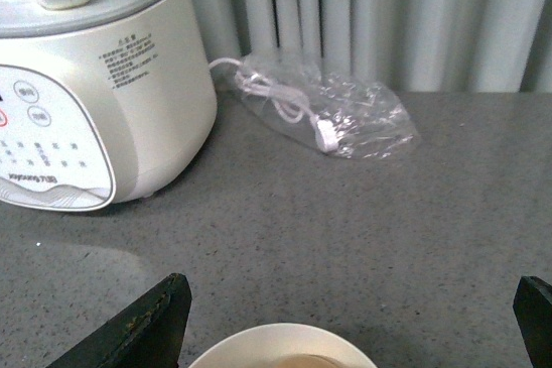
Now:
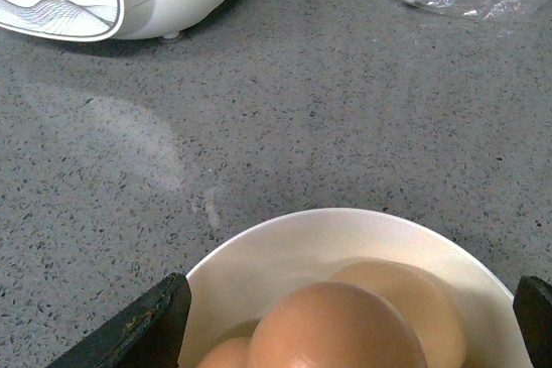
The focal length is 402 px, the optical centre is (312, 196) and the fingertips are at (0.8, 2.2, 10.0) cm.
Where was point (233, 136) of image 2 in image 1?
[200, 272]
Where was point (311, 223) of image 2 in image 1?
[256, 338]
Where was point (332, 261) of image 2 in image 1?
[273, 360]
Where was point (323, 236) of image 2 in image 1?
[265, 343]
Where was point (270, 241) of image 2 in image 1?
[230, 353]
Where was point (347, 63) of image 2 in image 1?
[281, 204]
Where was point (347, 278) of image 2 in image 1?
out of view
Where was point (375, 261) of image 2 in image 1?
[299, 357]
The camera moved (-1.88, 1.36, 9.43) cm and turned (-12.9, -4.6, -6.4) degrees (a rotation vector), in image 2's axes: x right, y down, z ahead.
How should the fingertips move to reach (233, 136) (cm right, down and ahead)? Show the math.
Same point in image 1: (200, 272)
Lens distortion: small
Without the rotation = (200, 272) rotated by (12.9, 4.6, 6.4) degrees = (233, 169)
Parallax in y = 169 - 136 = 33 px
Pixels from centre = 169 - 196 = -27 px
Depth = (focal length · move down - pixels from centre · move ahead) / parallax = (402 · 1.36 - (-27) · 9.43) / 33 = (546.72 - (-254.61)) / 33 = 801.33 / 33 = 24.3 cm
Right of the camera = (x - centre x) · depth / focal length = (233 - 312) · 24.3 / 402 = -4.8 cm
Down from the camera = (y - centre y) · depth / focal length = (136 - 196) · 24.3 / 402 = -3.6 cm
Offset = (right, down, depth) - fingertips = (-4.8, -3.6, 24.3) - (0.8, 2.2, 10.0) = (-5.6, -5.8, 14.3) cm
Between the fingers? no
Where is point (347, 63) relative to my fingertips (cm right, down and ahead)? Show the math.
Same point in image 1: (281, 204)
Lens distortion: small
Without the rotation = (281, 204) rotated by (12.9, 4.6, 6.4) degrees = (318, 111)
Parallax in y = 111 - 63 = 48 px
Pixels from centre = 111 - 196 = -85 px
Depth = (focal length · move down - pixels from centre · move ahead) / parallax = (402 · 1.36 - (-85) · 9.43) / 48 = (546.72 - (-801.55)) / 48 = 1348.27 / 48 = 28.1 cm
Right of the camera = (x - centre x) · depth / focal length = (347 - 312) · 28.1 / 402 = 2.4 cm
Down from the camera = (y - centre y) · depth / focal length = (63 - 196) · 28.1 / 402 = -9.3 cm
Offset = (right, down, depth) - fingertips = (2.4, -9.3, 28.1) - (0.8, 2.2, 10.0) = (1.6, -11.5, 18.1) cm
Between the fingers? no
